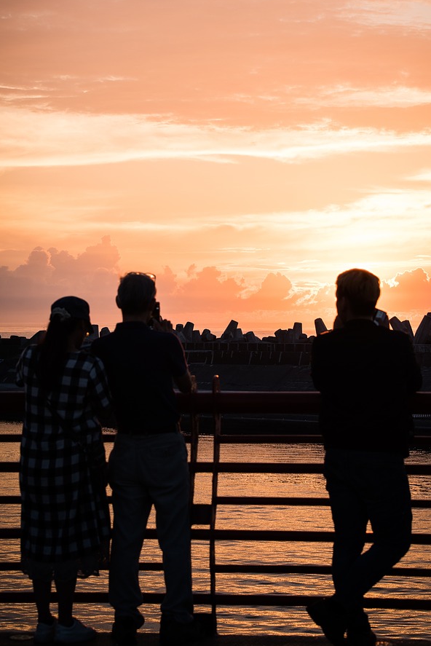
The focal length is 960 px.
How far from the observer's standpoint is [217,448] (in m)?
5.56

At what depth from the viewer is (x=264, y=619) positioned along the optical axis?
38.7ft

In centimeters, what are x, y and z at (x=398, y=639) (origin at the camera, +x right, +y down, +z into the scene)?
(97, 167, 519)

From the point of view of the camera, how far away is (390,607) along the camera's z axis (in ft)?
17.6

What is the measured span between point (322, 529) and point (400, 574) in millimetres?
13709

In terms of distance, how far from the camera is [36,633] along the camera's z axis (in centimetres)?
519

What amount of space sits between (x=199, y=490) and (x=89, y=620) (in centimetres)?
1922

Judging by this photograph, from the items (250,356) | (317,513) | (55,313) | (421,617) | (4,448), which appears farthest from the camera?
(250,356)

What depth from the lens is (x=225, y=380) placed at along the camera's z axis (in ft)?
203

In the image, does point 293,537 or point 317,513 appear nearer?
point 293,537

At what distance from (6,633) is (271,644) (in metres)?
1.47

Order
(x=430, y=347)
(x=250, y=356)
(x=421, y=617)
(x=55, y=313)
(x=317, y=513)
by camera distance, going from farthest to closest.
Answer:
(x=250, y=356) > (x=430, y=347) > (x=317, y=513) > (x=421, y=617) > (x=55, y=313)

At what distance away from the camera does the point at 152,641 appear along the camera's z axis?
204 inches

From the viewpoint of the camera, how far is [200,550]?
16.8 metres

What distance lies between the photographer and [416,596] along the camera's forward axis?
509 inches

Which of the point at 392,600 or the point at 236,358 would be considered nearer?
the point at 392,600

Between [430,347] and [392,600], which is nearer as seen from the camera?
[392,600]

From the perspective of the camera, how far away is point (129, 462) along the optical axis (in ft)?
16.6

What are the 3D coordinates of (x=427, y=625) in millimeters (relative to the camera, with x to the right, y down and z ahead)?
(2605, 3706, 12022)

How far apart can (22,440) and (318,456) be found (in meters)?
28.8

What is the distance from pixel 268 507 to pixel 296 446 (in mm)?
19177

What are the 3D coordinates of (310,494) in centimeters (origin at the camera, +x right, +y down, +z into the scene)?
(235, 423, 2407)

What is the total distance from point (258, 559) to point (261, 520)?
4716 mm
